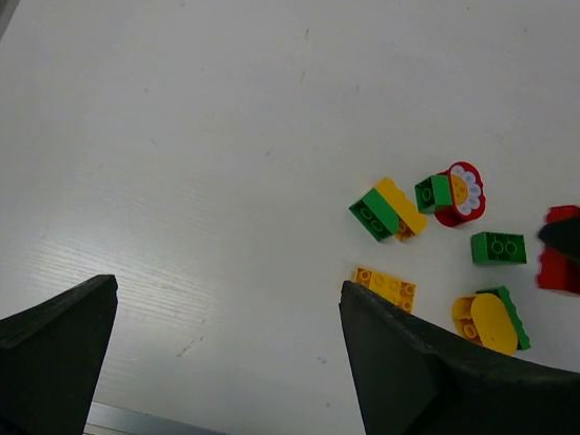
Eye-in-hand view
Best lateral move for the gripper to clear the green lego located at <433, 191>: left.
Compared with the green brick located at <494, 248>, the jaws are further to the left in the image.
